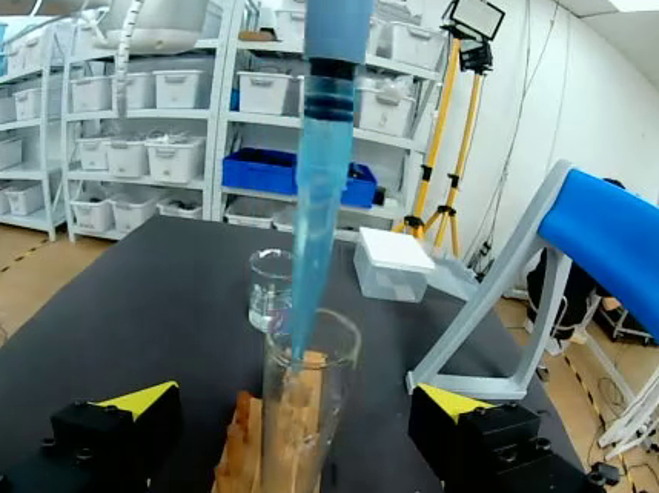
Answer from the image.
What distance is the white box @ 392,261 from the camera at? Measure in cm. Around 46.7 cm.
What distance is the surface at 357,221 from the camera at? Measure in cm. Around 227.6 cm.
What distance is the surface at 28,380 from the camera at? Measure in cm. Around 20.1 cm.
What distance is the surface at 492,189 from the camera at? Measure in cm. Around 228.3 cm.
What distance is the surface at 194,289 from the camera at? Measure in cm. Around 42.0 cm.
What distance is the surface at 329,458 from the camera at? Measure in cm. Around 23.2 cm.
